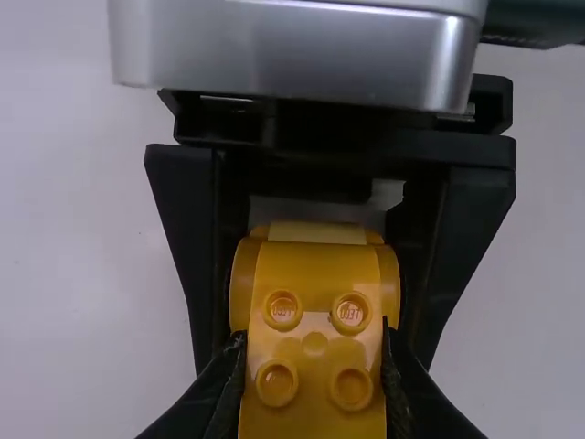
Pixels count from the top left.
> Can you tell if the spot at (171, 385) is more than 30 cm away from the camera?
No.
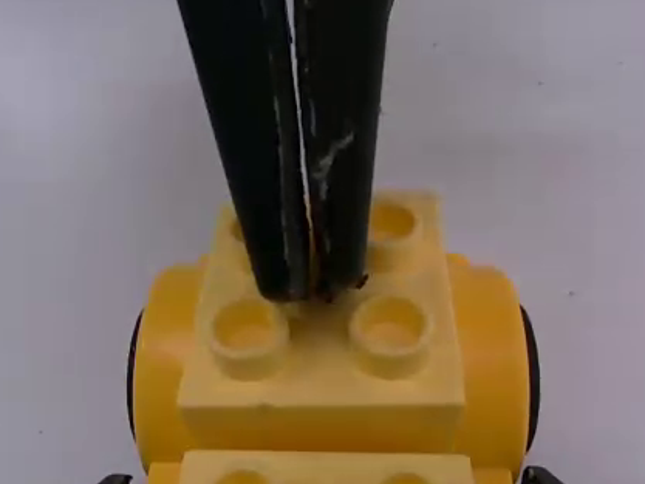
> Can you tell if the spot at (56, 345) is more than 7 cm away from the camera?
Yes.
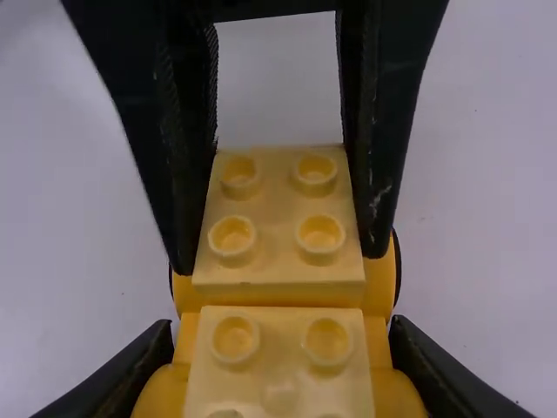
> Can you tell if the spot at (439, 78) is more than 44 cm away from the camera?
No.
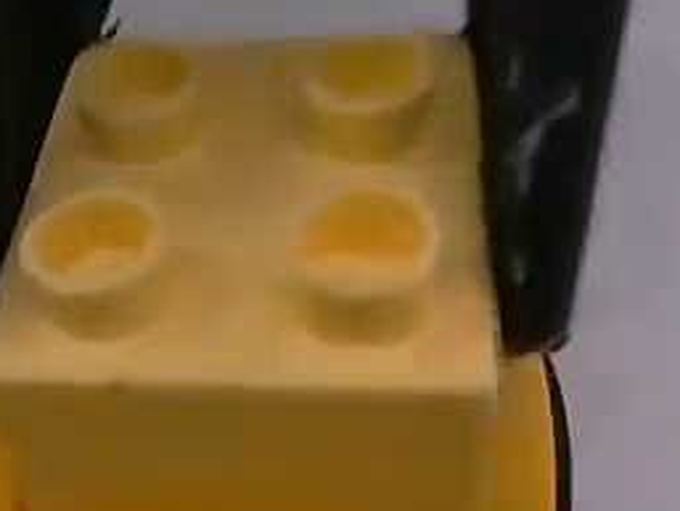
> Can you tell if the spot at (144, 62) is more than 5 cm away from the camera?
Yes.
